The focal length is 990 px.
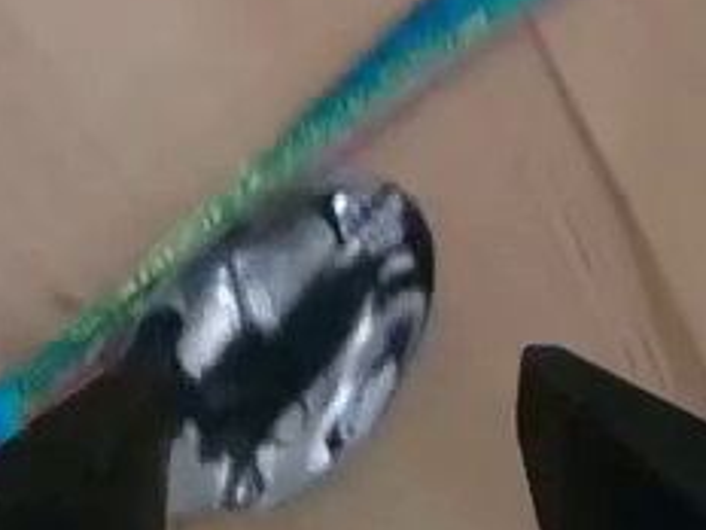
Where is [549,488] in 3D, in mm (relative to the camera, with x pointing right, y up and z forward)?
(19, -22, 103)

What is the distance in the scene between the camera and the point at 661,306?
0.511 feet

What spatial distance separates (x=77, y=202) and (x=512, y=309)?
0.221ft

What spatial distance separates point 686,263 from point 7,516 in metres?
0.119

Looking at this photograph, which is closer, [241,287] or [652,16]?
[241,287]

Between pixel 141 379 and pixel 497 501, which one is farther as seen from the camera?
pixel 497 501

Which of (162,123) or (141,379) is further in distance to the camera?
(162,123)

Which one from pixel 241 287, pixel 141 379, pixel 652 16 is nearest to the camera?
pixel 141 379

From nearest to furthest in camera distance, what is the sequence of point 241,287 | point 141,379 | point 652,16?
1. point 141,379
2. point 241,287
3. point 652,16

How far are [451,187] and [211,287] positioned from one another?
41mm

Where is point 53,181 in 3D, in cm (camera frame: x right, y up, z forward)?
(-4.5, 1.3, 14.4)

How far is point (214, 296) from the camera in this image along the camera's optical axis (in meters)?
0.136

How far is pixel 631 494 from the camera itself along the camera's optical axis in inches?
3.37

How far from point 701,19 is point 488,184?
0.044 m

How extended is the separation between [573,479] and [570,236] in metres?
0.064

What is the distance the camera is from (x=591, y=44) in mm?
157

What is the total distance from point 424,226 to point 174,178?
0.124ft

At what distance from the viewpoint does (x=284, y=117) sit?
0.149 meters

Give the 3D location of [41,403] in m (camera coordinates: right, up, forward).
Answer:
(-0.045, -0.020, 0.139)

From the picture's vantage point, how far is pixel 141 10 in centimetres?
14.7

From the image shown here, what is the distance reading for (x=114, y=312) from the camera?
0.465 feet

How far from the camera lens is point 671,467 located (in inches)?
3.18

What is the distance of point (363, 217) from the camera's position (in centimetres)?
13.9
